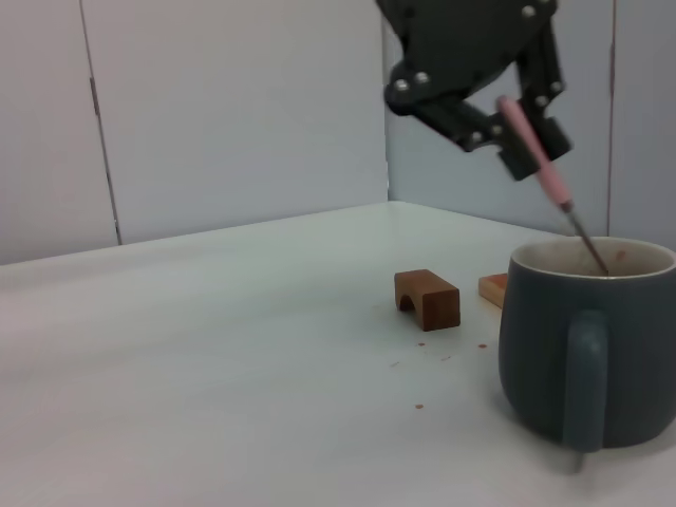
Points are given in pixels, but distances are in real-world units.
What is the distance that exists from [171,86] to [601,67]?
516 mm

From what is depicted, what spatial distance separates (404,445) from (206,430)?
0.362 feet

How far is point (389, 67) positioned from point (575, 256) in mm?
646

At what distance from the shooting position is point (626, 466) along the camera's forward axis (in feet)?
0.984

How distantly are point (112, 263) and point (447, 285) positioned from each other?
0.429 meters

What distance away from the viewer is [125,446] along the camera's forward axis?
0.346 metres

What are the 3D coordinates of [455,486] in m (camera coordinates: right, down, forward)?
(0.050, 0.105, 0.293)

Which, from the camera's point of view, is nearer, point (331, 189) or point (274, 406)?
point (274, 406)

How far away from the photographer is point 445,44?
293 mm

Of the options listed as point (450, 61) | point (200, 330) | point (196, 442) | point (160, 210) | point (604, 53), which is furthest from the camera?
point (160, 210)

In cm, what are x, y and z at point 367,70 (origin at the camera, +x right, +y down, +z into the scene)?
(3.2, -27.0, 93.7)

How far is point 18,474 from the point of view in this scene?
325 millimetres

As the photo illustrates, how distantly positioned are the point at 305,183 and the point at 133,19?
0.309m

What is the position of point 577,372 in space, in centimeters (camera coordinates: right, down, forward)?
(9.9, 5.0, 27.4)

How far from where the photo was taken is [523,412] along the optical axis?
33.0 centimetres

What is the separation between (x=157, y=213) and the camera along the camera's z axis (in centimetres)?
86.0

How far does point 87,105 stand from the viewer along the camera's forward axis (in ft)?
2.614

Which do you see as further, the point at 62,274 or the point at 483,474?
the point at 62,274

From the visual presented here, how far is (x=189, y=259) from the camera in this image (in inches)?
28.89

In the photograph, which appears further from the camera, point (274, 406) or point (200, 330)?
point (200, 330)

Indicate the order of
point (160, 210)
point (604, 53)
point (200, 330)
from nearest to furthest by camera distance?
point (200, 330)
point (604, 53)
point (160, 210)

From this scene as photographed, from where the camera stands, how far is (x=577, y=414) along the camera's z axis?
0.275 meters

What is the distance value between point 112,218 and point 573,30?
59.3cm
